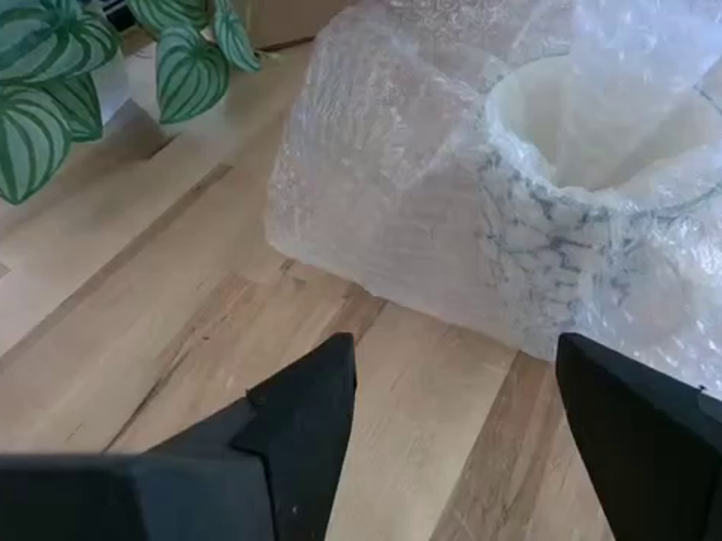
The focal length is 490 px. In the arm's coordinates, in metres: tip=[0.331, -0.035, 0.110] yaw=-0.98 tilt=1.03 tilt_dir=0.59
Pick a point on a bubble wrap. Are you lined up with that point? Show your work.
Bubble wrap: pixel (676, 253)
Going straight down, the gripper lands at: (443, 493)
Error right in the picture ≈ 0.069 m
Error up in the picture ≈ 0.044 m
Picture right, in the arm's axes = (cos(yaw), sin(yaw)) = (cos(-0.98), sin(-0.98)) = (0.557, -0.830)
Picture up, in the arm's axes = (-sin(yaw), cos(yaw)) = (0.830, 0.557)
Move = error right × picture right + error up × picture up = 0.069 × (0.557, -0.830) + 0.044 × (0.830, 0.557) = (0.075, -0.033) m
Goal = tip + move = (0.331, -0.035) + (0.075, -0.033) = (0.406, -0.068) m
Distance to move = √(0.075² + (-0.033)²) = 0.082 m
Lined up (within 0.02 m)? 0.082 ≥ 0.02, so no
